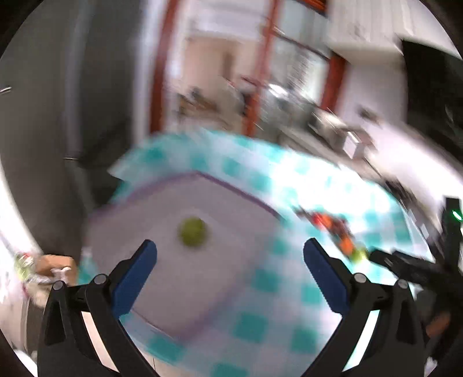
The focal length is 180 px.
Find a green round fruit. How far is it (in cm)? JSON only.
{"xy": [192, 229], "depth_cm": 36.9}
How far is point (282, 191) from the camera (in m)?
0.589
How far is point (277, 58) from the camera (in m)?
1.121
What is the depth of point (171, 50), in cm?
88.4
